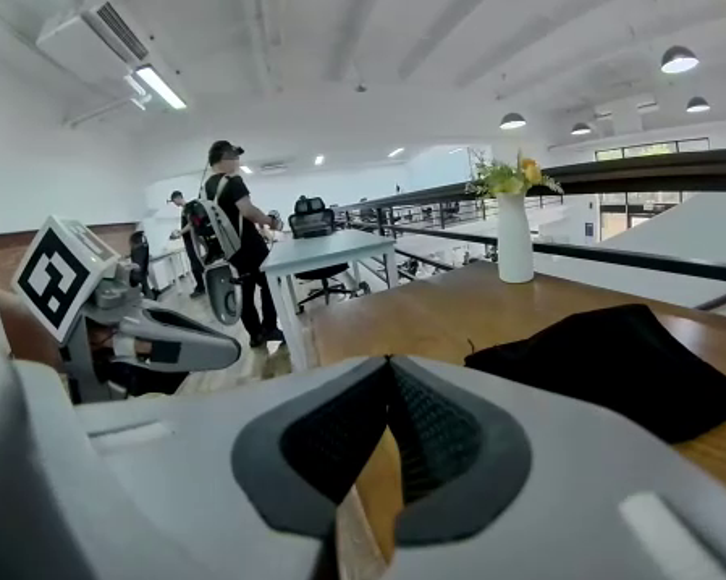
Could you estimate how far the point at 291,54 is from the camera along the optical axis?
268.3cm

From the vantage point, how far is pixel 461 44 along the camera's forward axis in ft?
8.483

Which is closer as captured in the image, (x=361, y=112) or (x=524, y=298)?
(x=524, y=298)

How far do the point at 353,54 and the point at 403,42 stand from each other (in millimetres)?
862

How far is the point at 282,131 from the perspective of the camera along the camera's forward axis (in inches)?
150.75

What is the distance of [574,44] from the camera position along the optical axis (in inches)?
75.76

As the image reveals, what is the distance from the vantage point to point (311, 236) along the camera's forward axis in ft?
8.856

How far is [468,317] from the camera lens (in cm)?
51.1

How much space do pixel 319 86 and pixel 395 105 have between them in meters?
1.516

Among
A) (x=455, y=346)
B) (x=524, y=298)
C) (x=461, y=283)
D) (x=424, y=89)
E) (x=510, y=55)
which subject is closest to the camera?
(x=455, y=346)

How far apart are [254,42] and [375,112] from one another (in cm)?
248.3

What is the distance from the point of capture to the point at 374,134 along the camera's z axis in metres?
4.128

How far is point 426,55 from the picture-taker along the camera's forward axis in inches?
114.71

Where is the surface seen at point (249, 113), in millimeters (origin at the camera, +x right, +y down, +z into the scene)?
(-2148, -3047, 3527)

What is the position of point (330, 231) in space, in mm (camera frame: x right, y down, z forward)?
(-368, -637, 2668)

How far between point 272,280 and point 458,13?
4.314 metres

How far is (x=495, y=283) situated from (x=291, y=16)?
13.165 ft

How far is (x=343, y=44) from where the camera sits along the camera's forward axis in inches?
103.17

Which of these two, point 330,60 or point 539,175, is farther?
point 330,60

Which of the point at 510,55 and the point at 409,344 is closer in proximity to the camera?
the point at 409,344

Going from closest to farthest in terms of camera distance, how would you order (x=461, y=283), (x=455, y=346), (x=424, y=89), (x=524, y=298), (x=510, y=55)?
(x=455, y=346), (x=524, y=298), (x=461, y=283), (x=510, y=55), (x=424, y=89)

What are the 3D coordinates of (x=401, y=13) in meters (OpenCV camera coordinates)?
(0.447, -3.794, 2.045)

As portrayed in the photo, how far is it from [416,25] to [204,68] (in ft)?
11.198
